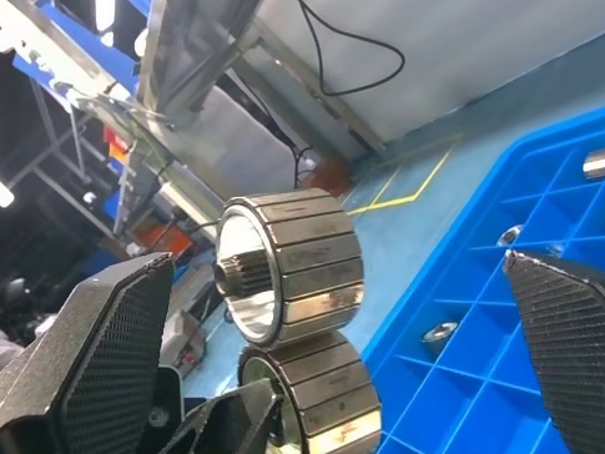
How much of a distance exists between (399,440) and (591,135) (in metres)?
0.285

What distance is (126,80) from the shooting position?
95.7 centimetres

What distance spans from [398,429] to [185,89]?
81.6cm

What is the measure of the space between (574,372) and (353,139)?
42.86 inches

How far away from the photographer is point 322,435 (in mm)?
113

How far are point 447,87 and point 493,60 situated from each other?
10.5 centimetres

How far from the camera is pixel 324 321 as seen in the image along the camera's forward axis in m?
0.117

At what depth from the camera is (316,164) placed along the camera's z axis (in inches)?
47.55

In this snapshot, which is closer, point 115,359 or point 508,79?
point 115,359

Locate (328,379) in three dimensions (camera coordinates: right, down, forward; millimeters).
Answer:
(6, 36, 119)

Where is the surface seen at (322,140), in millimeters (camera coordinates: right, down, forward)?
(49, -212, 1215)

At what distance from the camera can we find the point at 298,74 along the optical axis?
3.400ft

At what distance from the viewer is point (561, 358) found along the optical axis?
89mm

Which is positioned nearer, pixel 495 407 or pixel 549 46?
pixel 495 407

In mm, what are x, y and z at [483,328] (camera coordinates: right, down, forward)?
(128, 72, 356)

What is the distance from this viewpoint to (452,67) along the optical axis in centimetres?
85.2

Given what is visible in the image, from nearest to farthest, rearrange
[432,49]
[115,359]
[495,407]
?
[115,359], [495,407], [432,49]

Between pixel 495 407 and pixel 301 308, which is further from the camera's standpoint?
pixel 495 407

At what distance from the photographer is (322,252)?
11.2 cm

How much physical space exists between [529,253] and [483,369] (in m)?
0.275

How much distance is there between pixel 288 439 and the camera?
0.378 feet

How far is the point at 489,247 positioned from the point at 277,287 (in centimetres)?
33.5

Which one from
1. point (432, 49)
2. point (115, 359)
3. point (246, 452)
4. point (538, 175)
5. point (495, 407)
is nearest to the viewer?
point (115, 359)
